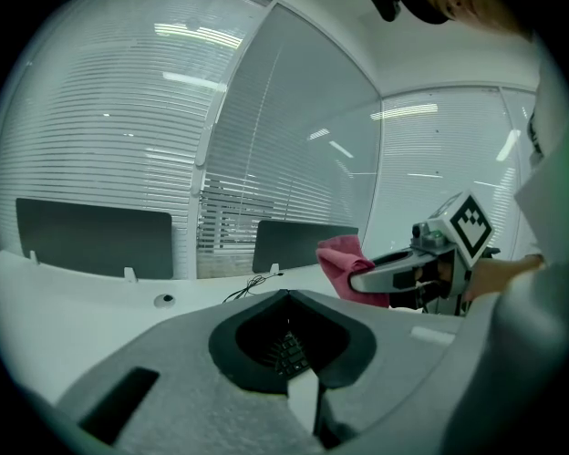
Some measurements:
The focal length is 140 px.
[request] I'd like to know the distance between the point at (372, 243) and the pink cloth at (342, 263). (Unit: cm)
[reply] 116.6 centimeters.
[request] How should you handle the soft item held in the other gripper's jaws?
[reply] Pinch a loose fold and lift gently
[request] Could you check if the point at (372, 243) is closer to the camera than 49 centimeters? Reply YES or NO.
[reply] NO.
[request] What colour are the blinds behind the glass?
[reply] The blinds are white.
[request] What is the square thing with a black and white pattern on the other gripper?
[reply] A fiducial marker tag
